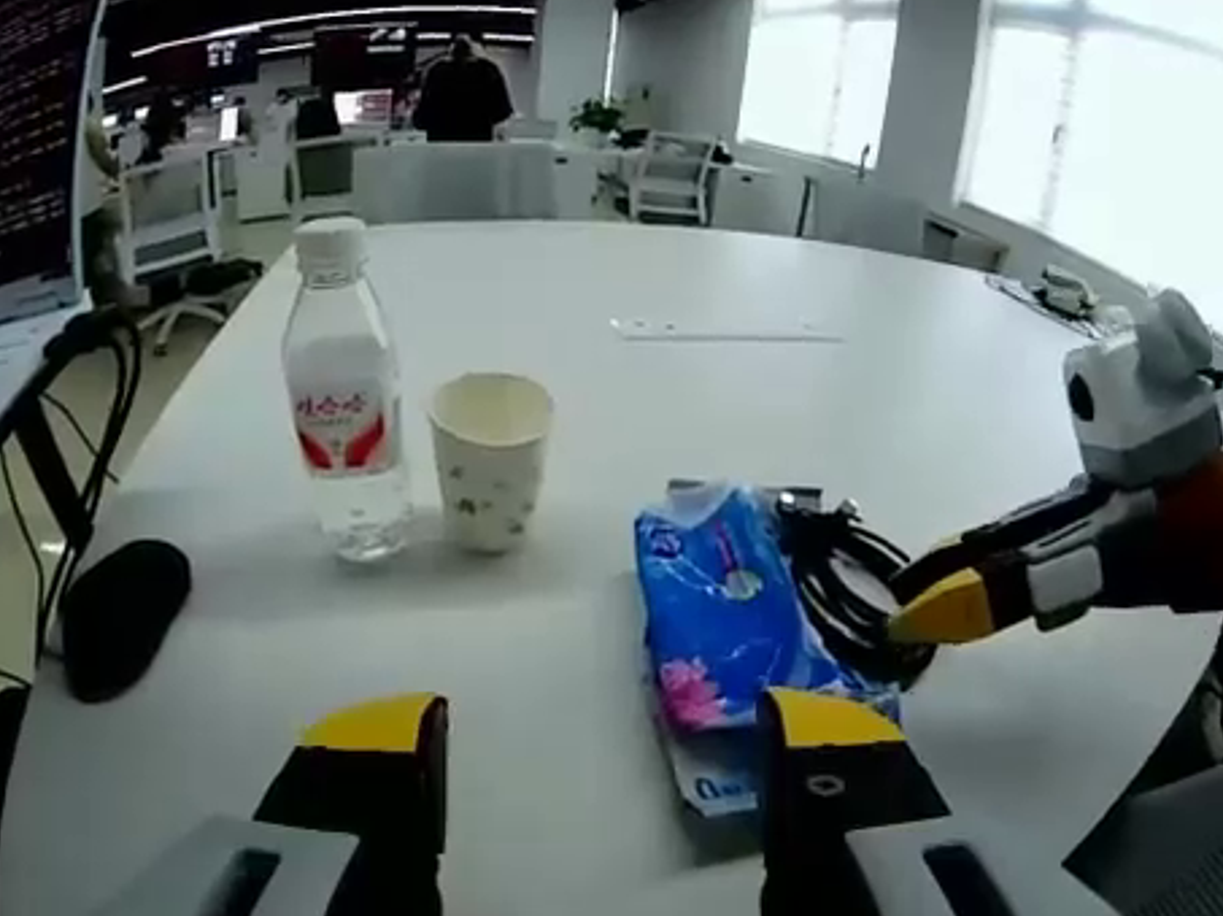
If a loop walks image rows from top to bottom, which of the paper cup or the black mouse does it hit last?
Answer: The black mouse.
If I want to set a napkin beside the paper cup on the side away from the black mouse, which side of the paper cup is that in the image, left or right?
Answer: Right.
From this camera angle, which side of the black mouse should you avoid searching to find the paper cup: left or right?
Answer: Left.
